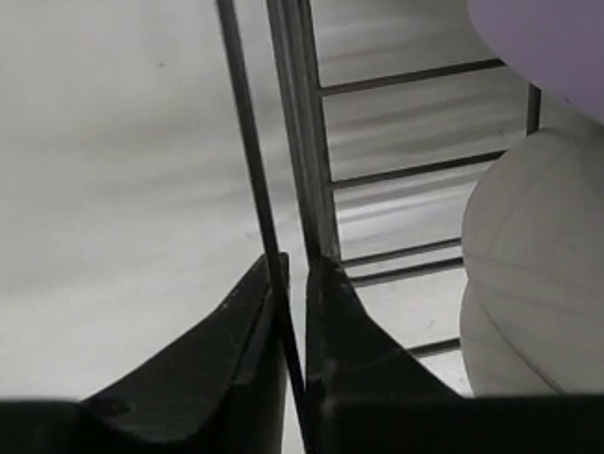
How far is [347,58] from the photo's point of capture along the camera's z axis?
0.207 metres

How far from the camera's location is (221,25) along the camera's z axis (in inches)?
7.78

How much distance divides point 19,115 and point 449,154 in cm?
13.3

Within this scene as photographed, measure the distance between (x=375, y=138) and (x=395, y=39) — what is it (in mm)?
33

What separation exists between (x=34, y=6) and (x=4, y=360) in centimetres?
13.3

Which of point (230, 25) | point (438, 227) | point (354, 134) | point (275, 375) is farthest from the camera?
point (438, 227)

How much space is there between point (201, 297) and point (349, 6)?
116 mm

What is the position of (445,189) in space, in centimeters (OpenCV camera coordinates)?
(4.9, -1.3, 24.6)

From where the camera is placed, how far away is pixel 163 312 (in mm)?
259

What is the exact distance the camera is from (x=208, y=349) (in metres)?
0.095

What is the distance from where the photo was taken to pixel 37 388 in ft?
0.893

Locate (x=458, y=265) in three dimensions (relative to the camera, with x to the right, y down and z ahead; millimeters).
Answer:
(59, 14, 270)

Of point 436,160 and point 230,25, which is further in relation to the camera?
point 436,160

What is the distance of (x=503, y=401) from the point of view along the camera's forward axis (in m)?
0.034

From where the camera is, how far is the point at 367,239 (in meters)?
0.255

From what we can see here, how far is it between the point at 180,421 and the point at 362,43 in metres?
0.158

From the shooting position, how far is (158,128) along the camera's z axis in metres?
0.214

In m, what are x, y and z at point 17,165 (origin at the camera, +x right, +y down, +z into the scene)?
(-0.083, -0.018, 0.214)

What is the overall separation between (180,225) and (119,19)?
72 mm

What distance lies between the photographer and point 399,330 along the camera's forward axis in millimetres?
286

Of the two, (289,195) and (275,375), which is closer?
(275,375)

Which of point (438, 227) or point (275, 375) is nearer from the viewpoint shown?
point (275, 375)

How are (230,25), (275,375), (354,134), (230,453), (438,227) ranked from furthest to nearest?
(438,227)
(354,134)
(230,25)
(275,375)
(230,453)
